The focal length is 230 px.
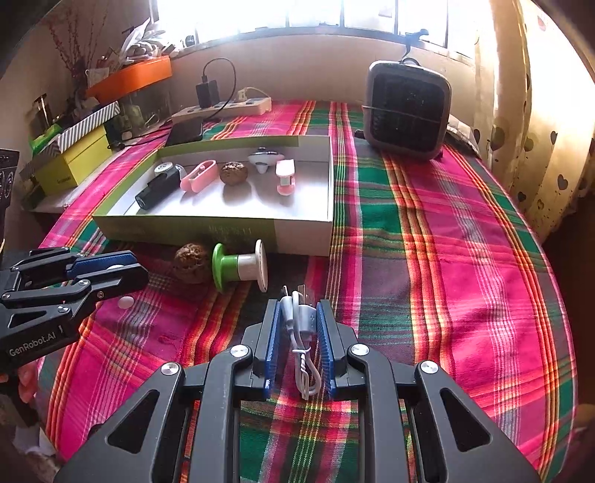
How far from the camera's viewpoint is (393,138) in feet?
0.859

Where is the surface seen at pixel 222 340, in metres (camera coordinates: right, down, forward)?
(-0.045, 0.056, 0.129)

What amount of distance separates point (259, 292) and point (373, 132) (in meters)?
0.257

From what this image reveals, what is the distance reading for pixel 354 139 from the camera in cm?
31.6

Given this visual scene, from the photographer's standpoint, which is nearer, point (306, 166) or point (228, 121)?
point (306, 166)

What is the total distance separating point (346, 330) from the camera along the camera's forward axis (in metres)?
0.093

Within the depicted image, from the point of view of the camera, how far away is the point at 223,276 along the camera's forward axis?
0.136 meters

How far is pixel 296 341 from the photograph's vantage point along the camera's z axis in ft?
0.352

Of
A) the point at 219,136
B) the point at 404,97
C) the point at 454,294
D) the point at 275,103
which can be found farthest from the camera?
the point at 275,103

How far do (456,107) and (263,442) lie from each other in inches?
29.29

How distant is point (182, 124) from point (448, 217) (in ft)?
1.713

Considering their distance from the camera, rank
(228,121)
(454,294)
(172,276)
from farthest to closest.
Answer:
(228,121), (172,276), (454,294)

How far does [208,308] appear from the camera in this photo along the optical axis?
14.4 cm

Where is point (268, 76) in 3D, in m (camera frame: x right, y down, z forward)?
(-0.075, -0.464, 0.482)

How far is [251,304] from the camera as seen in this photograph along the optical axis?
0.478 ft

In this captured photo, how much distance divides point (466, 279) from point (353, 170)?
172mm

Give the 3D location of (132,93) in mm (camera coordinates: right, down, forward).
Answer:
(-432, -413, 377)

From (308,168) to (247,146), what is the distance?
0.080 meters

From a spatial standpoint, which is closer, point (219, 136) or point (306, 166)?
point (306, 166)

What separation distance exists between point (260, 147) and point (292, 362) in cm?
23.3

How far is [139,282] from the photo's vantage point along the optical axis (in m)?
0.124

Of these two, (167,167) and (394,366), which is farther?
(167,167)

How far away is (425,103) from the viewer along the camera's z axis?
209 mm
